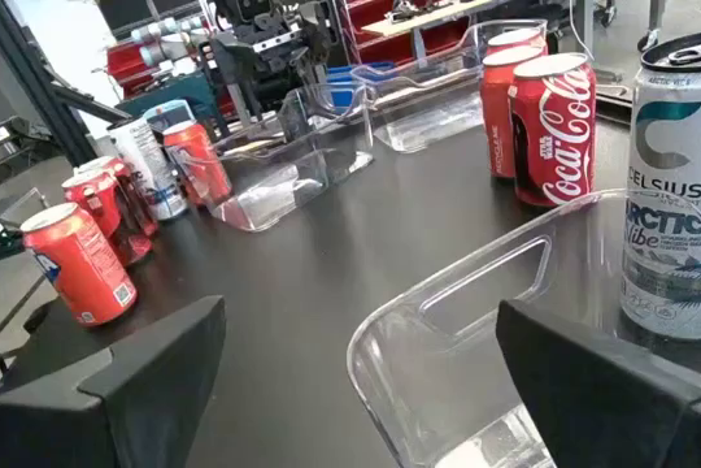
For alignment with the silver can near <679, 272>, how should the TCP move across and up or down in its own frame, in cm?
To center the silver can near <679, 272> on the tool axis, the gripper moves 18 centimeters to the right and 4 centimeters down.

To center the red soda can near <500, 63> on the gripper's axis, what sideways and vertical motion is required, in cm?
To line the gripper up with the red soda can near <500, 63> in its own frame, it should move 16 centimeters to the right and 7 centimeters up.

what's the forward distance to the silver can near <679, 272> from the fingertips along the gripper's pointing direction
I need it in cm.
10 centimeters in the pointing direction.

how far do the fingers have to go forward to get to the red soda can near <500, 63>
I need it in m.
The red soda can near <500, 63> is 0.32 meters ahead.

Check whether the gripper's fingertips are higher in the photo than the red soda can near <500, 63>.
No.

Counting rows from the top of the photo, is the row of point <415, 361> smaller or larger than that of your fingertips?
The row number is larger for point <415, 361>.

